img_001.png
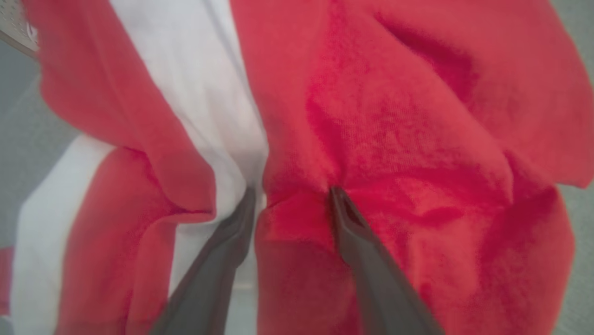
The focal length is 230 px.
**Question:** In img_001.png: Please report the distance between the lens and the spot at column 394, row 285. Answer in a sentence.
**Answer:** The spot at column 394, row 285 sits 0.062 m from the camera.

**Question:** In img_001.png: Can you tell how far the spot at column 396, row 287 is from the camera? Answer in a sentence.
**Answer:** The z-distance from the camera to the spot at column 396, row 287 is 0.062 m.

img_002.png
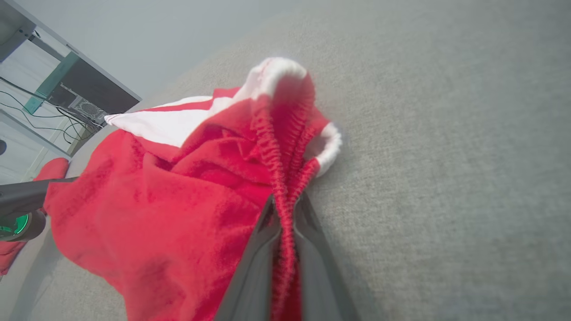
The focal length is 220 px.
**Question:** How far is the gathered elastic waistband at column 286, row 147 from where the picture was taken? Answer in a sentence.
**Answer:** The distance between the lens and the gathered elastic waistband at column 286, row 147 is 0.095 m.

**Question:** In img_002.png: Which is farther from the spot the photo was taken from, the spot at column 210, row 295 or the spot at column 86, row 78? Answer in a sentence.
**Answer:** Depth comparison of the spot at column 210, row 295 and the spot at column 86, row 78: the farther is the spot at column 86, row 78.

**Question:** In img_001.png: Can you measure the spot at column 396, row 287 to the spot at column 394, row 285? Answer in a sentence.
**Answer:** distance from the spot at column 396, row 287 to the spot at column 394, row 285 is roughly 0.001 m

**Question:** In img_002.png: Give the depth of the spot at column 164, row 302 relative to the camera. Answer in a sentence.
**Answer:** The spot at column 164, row 302 sits 0.105 m from the camera.

